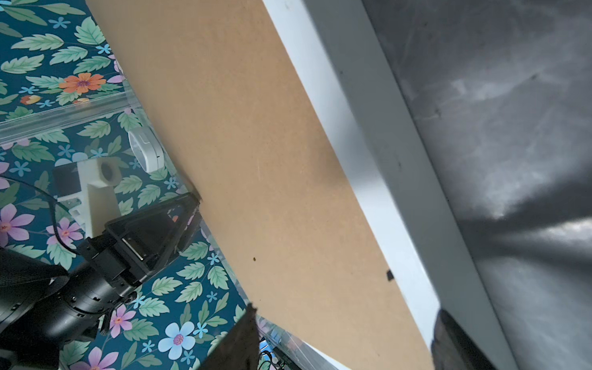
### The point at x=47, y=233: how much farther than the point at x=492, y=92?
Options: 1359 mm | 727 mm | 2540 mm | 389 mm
727 mm

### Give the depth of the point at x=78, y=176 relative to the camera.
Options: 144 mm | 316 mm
316 mm

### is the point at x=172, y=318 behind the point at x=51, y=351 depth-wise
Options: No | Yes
Yes

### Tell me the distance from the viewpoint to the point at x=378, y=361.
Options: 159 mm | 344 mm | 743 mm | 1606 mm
159 mm

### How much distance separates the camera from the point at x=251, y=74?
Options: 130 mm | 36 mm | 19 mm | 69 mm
130 mm

